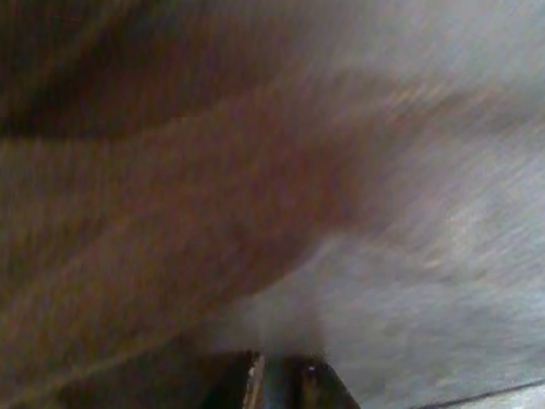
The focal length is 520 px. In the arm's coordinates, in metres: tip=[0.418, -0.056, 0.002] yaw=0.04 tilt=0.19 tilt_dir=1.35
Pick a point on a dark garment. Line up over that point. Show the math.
Dark garment: at (381, 143)
Where the gripper would land: (279, 374)
Gap right in the picture: about 0.017 m
Gap up in the picture: about 0.044 m
Picture right, in the arm's axes = (cos(yaw), sin(yaw)) = (cos(0.04), sin(0.04)) = (0.999, 0.040)
Picture up, in the arm's axes = (-sin(yaw), cos(yaw)) = (-0.040, 0.999)
Move = gap right * picture right + gap up * picture up = 0.017 * (0.999, 0.040) + 0.044 * (-0.040, 0.999) = (0.015, 0.045) m
Target = tip + move = (0.418, -0.056) + (0.015, 0.045) = (0.433, -0.011) m
Distance to move = sqrt(0.015^2 + 0.045^2) = 0.047 m
Lined up before moving (within 0.02 m)? 0.047 >= 0.02, so no
